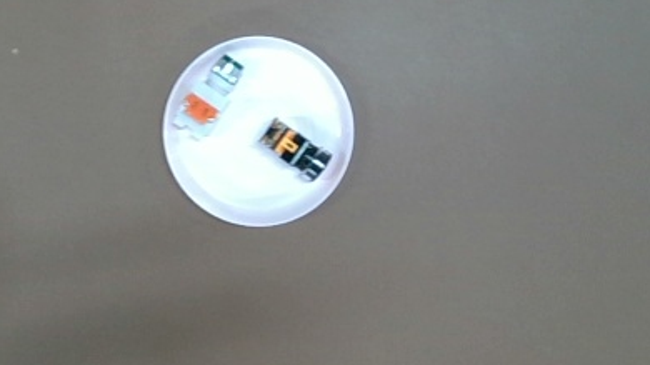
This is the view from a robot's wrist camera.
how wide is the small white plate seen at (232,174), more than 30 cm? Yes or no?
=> no
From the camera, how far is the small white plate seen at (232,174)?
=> about 65.1 cm
